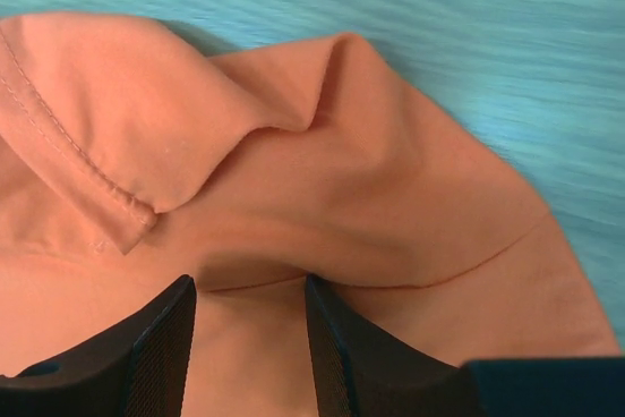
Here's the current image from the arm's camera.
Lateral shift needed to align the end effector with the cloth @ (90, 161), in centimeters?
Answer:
5.3 to the left
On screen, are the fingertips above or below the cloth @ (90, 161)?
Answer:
below
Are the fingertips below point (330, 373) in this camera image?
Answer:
no
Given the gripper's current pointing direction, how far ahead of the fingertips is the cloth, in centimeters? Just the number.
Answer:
3.2
